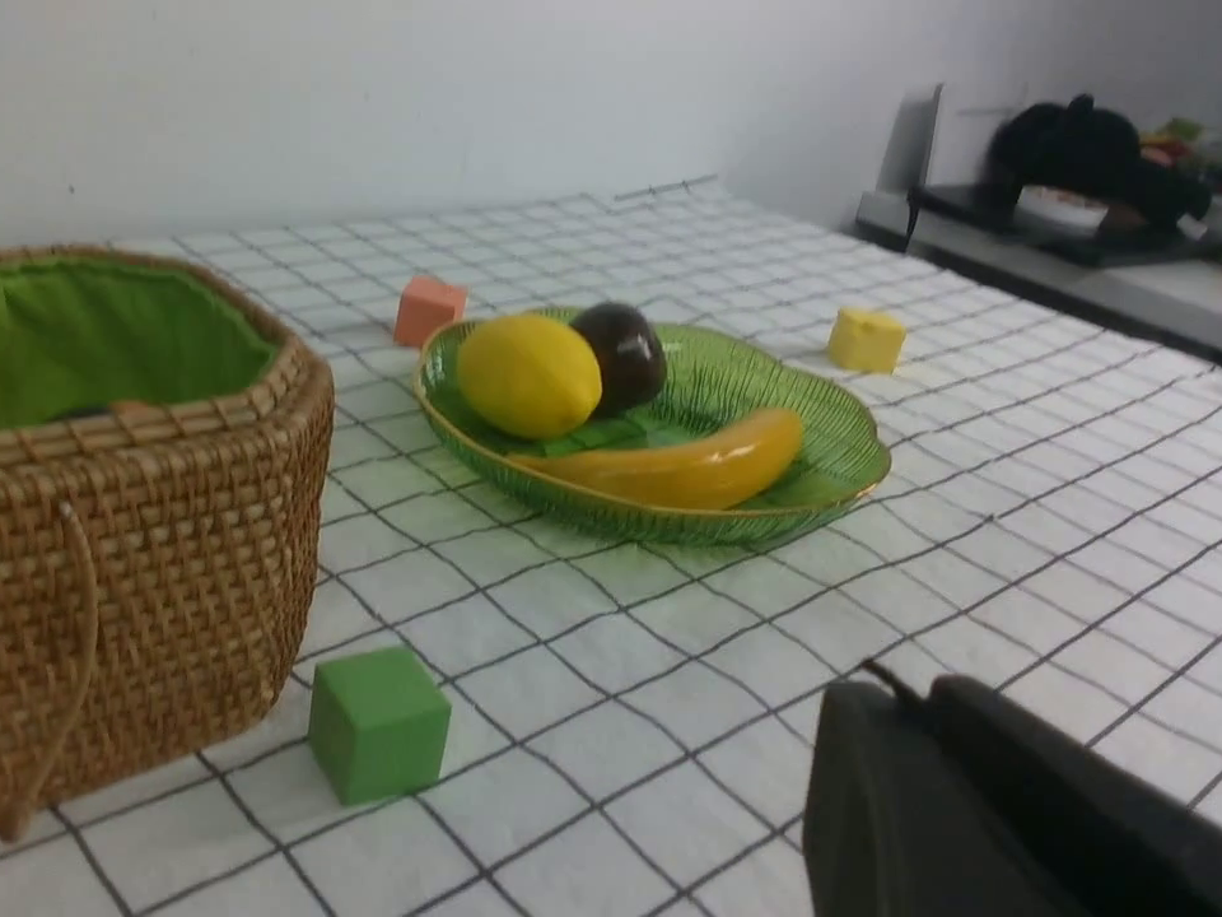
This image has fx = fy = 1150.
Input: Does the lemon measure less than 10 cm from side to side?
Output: yes
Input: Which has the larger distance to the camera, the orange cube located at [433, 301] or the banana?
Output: the orange cube
